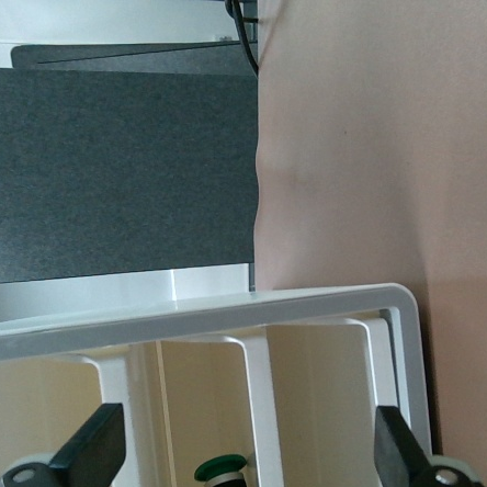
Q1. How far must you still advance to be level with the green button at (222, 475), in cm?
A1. 13.0 cm

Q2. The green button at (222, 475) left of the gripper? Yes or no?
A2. Yes

